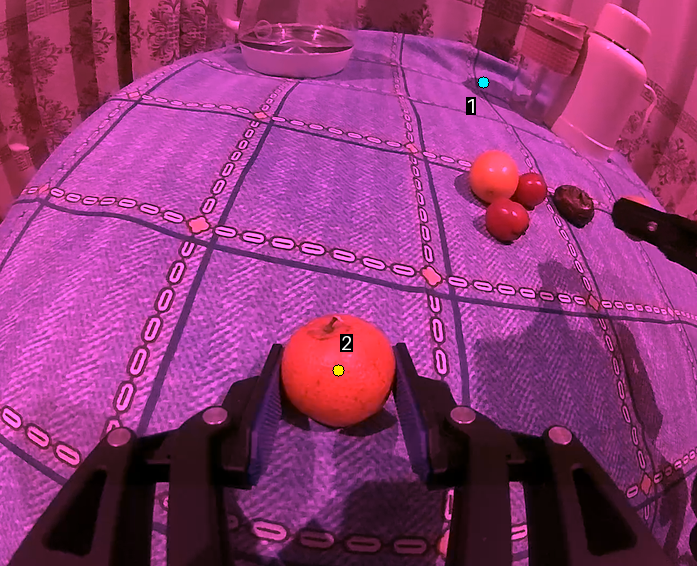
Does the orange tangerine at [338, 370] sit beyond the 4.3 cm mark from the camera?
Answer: yep
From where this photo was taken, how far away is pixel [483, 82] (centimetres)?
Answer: 43.1
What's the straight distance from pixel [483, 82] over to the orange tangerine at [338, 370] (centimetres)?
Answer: 53.2
